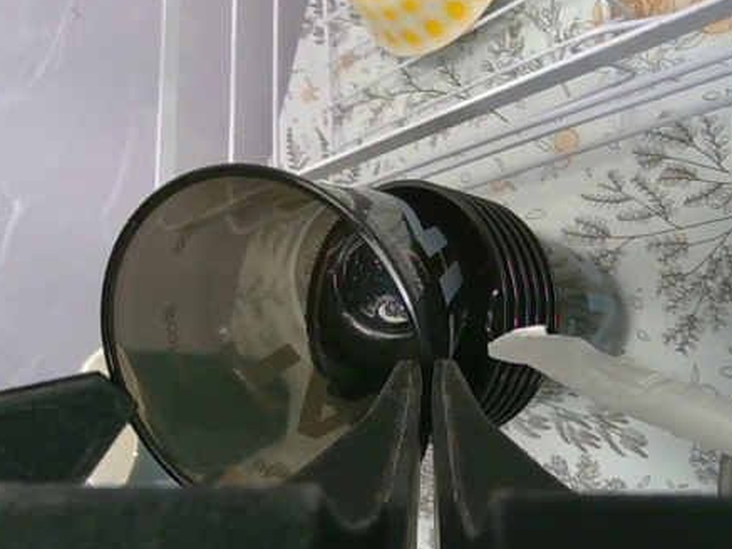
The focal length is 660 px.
Input: How far is the point at <540, 82> from where the picture was taken?
Output: By my estimate, the point at <540, 82> is 19.3 centimetres from the camera.
Input: Under 20 centimetres from the camera, the point at <642, 107>? Yes or no?
Output: No.
Input: How much distance separates the camera from the point at <458, 81>?
Output: The distance between the lens and the point at <458, 81> is 36.9 centimetres.
Input: Now find how far the point at <642, 107> is from the point at <230, 41>.
Output: The point at <642, 107> lies at a distance from the point at <230, 41> of about 27.3 centimetres.
Input: How far does the camera sit from the point at <687, 327>?
Output: The point at <687, 327> appears at a camera distance of 26.9 centimetres.
